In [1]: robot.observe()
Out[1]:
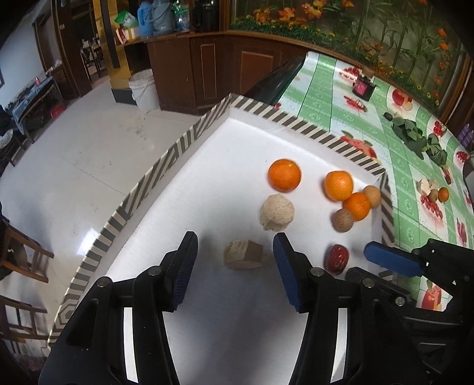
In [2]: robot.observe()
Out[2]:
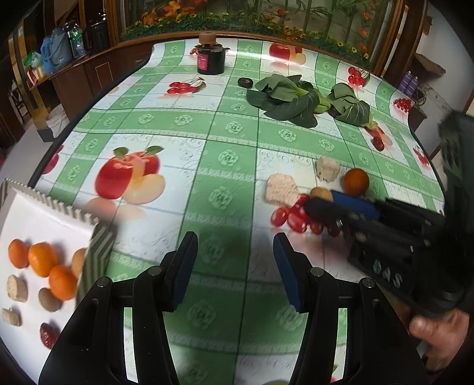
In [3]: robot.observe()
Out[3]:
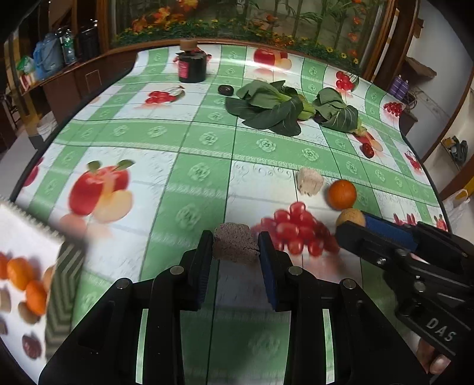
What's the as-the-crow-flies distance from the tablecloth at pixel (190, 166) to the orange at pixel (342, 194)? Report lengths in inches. Roughly 6.1 in
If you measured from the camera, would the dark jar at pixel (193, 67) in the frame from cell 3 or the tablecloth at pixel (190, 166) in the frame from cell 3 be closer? The tablecloth
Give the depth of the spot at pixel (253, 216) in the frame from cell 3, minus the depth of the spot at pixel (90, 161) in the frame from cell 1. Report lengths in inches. -41.1 in
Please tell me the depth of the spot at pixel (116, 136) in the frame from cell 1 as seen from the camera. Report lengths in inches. Roughly 53.4 in
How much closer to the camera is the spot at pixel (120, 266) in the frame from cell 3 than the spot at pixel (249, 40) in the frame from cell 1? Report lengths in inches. 31.5 in
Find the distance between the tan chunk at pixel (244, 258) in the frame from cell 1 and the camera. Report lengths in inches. Roughly 4.5 in
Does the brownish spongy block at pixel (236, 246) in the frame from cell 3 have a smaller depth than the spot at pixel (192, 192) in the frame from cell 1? Yes
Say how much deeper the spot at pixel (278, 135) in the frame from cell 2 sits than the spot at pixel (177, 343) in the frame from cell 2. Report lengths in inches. Roughly 4.9 in
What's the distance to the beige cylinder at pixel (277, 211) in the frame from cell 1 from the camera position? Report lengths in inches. Roughly 5.7 in
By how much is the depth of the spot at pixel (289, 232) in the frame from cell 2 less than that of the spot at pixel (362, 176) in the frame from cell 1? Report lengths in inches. 1.6 in
